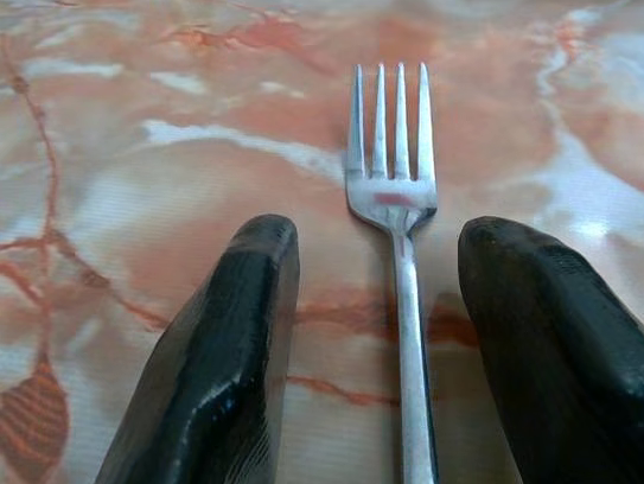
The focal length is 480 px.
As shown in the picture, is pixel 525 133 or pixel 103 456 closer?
pixel 103 456

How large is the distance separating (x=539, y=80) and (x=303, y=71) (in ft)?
0.273

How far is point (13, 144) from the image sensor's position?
14.7 cm

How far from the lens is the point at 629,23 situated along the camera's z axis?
7.94 inches

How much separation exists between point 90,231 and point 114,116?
5.2 cm

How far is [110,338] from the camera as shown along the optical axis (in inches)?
4.01

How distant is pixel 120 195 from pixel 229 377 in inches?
3.61

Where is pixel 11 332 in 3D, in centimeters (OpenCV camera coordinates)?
(-6.8, 2.0, 10.2)

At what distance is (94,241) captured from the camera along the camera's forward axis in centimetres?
12.0

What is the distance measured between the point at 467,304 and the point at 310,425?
0.041 m

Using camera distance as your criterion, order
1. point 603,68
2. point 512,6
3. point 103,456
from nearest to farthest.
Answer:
point 103,456 < point 603,68 < point 512,6

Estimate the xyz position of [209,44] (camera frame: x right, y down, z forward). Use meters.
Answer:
(-0.044, -0.077, 0.189)

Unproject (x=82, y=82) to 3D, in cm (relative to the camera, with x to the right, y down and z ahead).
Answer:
(-8.6, -5.7, 17.0)

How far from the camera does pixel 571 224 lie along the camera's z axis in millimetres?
125

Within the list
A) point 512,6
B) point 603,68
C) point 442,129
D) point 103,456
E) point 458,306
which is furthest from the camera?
point 512,6

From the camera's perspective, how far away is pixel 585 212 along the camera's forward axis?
0.129 meters

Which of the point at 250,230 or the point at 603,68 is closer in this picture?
the point at 250,230

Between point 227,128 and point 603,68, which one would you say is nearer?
point 227,128

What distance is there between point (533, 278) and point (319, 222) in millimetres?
61

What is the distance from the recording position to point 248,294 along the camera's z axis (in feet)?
0.234

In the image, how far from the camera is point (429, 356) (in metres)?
0.099

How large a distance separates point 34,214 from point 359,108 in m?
0.099

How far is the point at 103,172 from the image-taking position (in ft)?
0.452
